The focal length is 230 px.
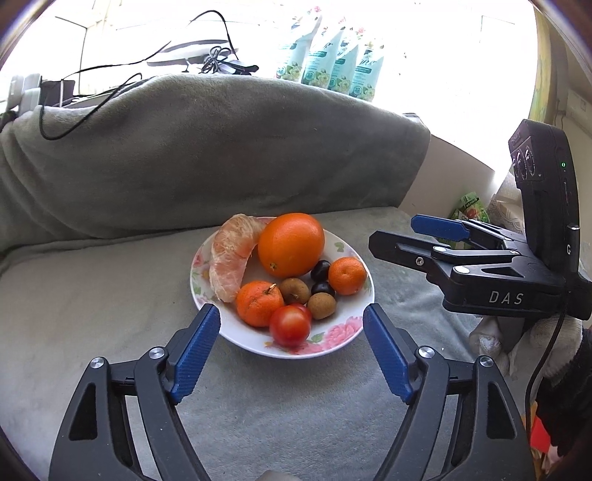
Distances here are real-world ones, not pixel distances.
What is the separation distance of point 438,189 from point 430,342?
469mm

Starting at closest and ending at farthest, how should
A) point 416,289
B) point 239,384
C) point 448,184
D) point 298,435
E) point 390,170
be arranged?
point 298,435, point 239,384, point 416,289, point 390,170, point 448,184

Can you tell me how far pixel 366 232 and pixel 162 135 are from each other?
0.32 metres

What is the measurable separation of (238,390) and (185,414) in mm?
48

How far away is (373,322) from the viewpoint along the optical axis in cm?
9.6

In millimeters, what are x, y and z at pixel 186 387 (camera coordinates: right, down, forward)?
(-37, 50, 63)

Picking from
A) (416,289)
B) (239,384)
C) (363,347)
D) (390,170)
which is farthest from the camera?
(390,170)

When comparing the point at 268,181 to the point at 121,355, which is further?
the point at 268,181

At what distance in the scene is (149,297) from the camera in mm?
193

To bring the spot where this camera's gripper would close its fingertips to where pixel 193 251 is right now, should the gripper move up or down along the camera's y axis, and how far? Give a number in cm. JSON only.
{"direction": "up", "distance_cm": 2.8}

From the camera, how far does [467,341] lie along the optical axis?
7.81 inches

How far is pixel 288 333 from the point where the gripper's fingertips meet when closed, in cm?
4.1

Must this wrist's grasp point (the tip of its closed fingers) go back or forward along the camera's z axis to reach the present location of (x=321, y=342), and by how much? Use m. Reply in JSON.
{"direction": "forward", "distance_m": 0.039}

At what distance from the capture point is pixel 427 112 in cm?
121.0

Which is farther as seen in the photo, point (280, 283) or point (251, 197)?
point (251, 197)

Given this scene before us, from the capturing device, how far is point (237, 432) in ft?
0.39

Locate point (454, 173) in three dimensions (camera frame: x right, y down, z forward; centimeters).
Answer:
(45.6, -20.3, 49.1)

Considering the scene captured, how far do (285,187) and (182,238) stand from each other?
6.16 inches

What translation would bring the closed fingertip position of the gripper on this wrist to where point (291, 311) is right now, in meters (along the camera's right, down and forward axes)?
(0.000, 0.015, 0.038)

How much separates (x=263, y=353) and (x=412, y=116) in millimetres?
455

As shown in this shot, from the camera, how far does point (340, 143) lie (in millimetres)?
298

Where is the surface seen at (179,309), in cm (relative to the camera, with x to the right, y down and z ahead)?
(-10.6, 6.0, 19.2)

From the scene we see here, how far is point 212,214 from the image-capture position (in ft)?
0.94

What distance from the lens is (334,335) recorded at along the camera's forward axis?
178mm

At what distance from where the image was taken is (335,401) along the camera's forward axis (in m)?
0.15

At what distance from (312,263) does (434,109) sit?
5.768ft

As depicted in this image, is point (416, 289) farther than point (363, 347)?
Yes
